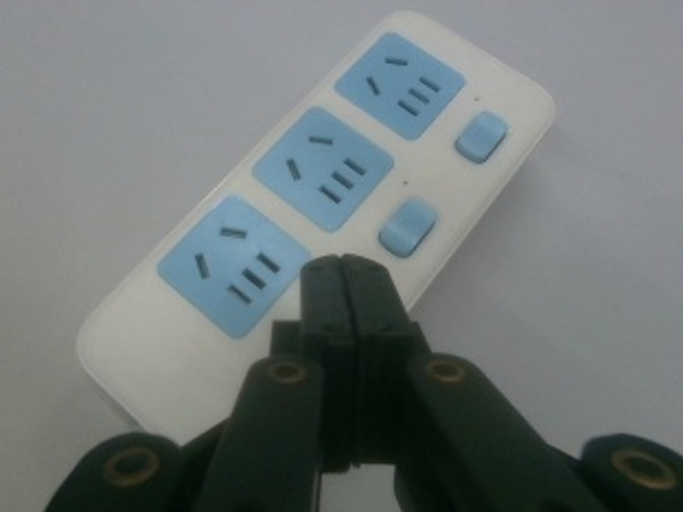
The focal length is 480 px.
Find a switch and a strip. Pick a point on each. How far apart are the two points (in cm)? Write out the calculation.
Switch: at (408, 226), depth ≈ 14.4 cm
Strip: at (316, 206), depth ≈ 14.8 cm
Offset in the image plane ≈ 2.8 cm
Depth offset = 14.8 − 14.4 = 0.4 cm
Distance = √(offset in the image plane² + depth offset²) = √(2.8² + 0.4²) = 2.8 cm
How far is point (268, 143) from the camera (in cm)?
15.5
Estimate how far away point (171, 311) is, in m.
0.137
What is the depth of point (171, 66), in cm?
20.0
